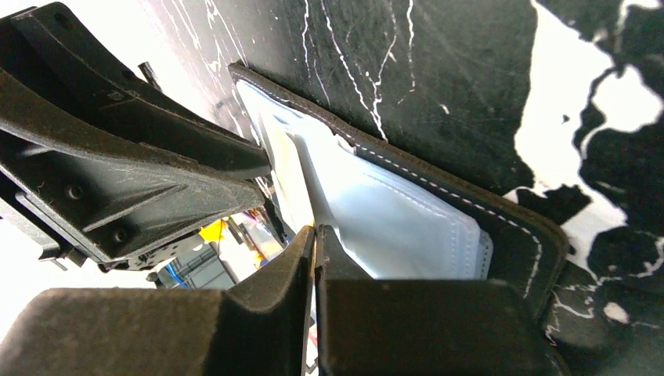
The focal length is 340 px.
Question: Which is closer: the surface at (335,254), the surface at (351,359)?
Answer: That's the surface at (351,359).

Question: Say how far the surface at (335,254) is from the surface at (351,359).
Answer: Looks like 7.5 cm.

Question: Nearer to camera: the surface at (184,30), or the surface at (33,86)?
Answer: Should be the surface at (33,86).

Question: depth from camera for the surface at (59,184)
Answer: That's 14.0 cm.

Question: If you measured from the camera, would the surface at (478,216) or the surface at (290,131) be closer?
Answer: I'd say the surface at (478,216).

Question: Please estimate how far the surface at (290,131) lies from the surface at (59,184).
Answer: Estimated: 10.0 cm.

